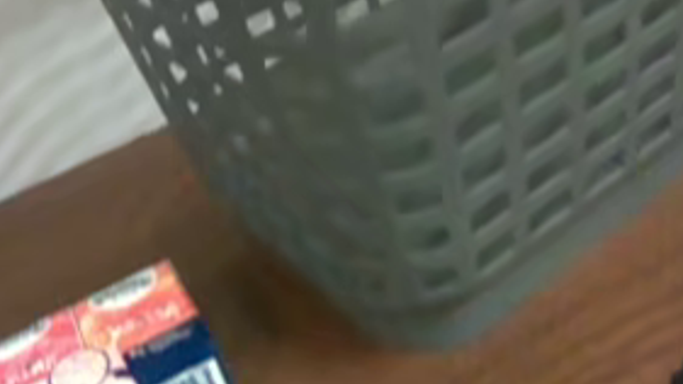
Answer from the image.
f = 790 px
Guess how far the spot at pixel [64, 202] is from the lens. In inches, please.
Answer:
23.1 inches
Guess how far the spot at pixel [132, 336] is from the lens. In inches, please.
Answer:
14.1 inches
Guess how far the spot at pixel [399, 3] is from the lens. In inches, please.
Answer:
10.1 inches
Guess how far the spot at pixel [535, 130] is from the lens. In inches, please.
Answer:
13.1 inches
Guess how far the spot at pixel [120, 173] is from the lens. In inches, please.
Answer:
23.8 inches
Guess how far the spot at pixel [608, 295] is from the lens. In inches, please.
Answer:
15.2 inches
